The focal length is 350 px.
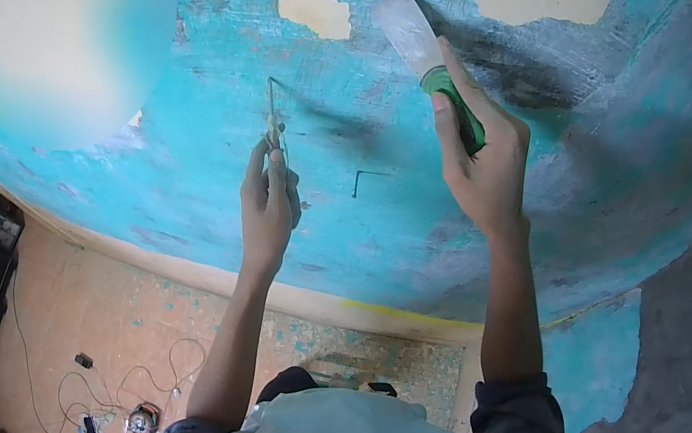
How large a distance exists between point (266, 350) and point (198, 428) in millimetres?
1733

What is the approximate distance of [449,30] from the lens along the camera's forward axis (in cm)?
28.6

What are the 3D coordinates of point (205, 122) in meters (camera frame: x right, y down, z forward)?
(-0.213, -0.143, 0.492)

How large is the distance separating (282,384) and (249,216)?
28.15 inches

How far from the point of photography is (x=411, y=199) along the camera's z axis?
592 mm

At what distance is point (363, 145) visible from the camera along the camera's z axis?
0.480 meters

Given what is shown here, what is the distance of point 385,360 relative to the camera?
2.039 m

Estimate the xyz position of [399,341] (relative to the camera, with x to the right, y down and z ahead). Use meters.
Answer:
(0.360, 0.791, 2.122)

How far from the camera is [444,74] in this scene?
0.890 ft

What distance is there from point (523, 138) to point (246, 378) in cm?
39.8

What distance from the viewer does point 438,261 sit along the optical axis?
831mm

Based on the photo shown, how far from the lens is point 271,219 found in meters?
0.361

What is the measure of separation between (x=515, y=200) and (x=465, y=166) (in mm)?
57

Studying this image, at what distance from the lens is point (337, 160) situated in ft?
1.720

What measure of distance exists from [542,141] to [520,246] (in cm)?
18.3

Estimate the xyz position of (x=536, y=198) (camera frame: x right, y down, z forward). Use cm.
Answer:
(30.7, -2.2, 50.0)

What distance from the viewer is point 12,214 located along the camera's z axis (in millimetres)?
1895

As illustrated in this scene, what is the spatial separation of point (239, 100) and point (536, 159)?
412 mm
